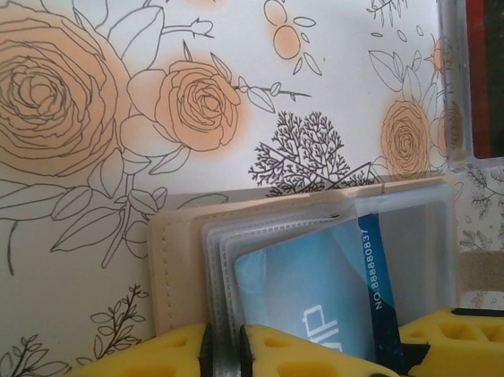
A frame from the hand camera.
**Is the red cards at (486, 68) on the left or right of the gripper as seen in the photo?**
Right.

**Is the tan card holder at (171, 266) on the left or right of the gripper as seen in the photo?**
Left.

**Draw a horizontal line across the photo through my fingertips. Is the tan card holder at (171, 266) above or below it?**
Above.

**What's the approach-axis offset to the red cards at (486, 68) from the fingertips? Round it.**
~4 inches.

